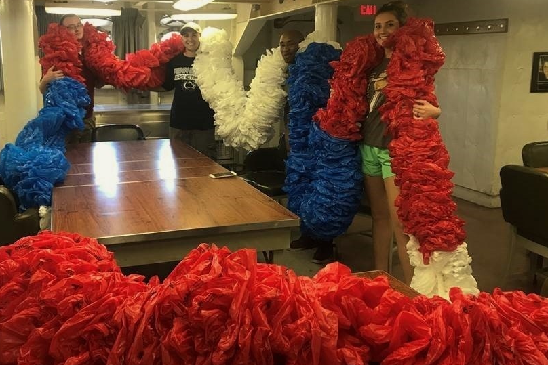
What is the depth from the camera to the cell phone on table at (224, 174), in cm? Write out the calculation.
Edge pixels: (209, 177), (236, 173)
True size across the line of sight ~ 16.0 cm
Apparent size = sqrt((236 - 209)**2 + (177 - 173)**2) = 27 px
Focal length ~ 510 px
Depth = focal length * true size / apparent size = 510 * 16.0 / 27 = 302.2 cm
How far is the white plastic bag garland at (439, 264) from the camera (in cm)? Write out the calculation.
Edge pixels: (410, 284), (477, 284)
True size across the line of sight ~ 30.9 cm
Apparent size = 477 - 410 = 67 px
Depth = focal length * true size / apparent size = 510 * 30.9 / 67 = 235.2 cm
